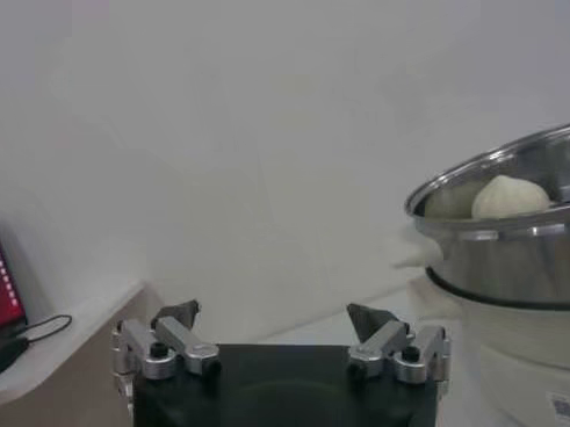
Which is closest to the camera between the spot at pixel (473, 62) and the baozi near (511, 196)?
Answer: the baozi near (511, 196)
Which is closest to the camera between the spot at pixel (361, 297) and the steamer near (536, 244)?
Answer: the steamer near (536, 244)
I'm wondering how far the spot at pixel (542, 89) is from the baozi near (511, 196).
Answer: about 337 mm
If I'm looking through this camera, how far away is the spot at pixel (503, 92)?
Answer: about 676 mm
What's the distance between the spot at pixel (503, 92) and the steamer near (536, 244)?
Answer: about 502 mm
